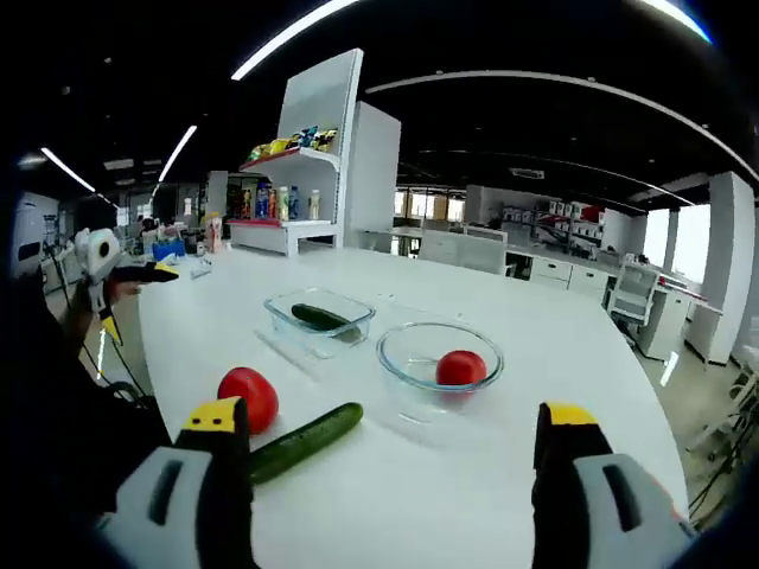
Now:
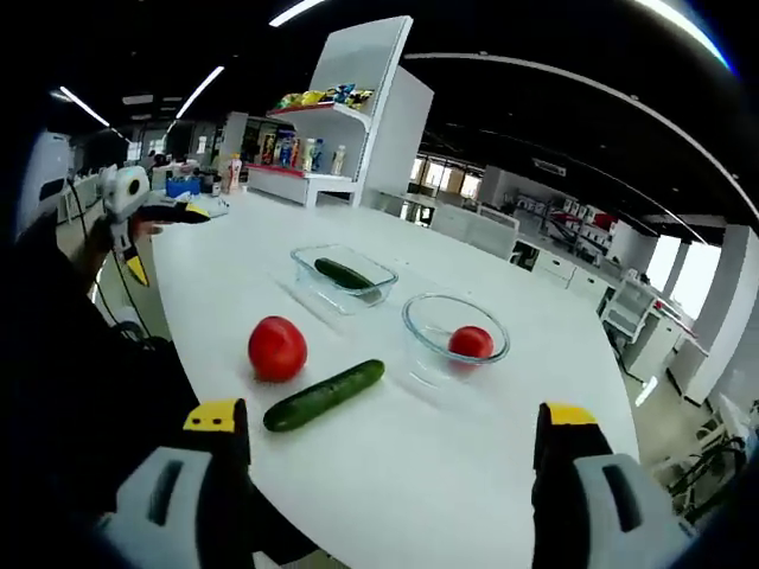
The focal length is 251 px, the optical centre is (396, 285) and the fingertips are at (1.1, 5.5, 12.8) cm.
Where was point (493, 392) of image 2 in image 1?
[491, 417]
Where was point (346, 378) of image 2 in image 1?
[318, 425]
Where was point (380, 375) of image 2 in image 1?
[358, 418]
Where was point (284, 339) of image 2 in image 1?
[246, 390]
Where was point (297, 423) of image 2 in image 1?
[268, 475]
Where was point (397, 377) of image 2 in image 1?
[382, 419]
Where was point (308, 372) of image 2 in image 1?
[282, 422]
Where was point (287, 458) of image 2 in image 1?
[261, 509]
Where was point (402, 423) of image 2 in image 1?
[387, 469]
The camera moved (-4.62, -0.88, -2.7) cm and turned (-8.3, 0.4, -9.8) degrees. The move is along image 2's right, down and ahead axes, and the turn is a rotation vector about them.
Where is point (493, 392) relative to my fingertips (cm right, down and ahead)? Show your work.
In image 1: (491, 417)
Lens distortion: too large to triangulate
Depth by eye ≈ 32.4 cm
Right of the camera ≈ 14.4 cm
Down from the camera ≈ 15.9 cm
Offset = (right, down, depth) − fingertips = (14.4, 15.9, 32.4) − (1.1, 5.5, 12.8) = (13.3, 10.4, 19.6) cm
Would closing now pinch that exact spot? no
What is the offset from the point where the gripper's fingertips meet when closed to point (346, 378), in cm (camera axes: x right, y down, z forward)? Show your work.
In image 1: (318, 425)
Lens distortion: too large to triangulate
Depth by eye ≈ 25.8 cm
Right of the camera ≈ -5.4 cm
Down from the camera ≈ 10.2 cm
Offset = (right, down, depth) − fingertips = (-5.4, 10.2, 25.8) − (1.1, 5.5, 12.8) = (-6.5, 4.7, 13.0) cm
Would closing now pinch that exact spot? no
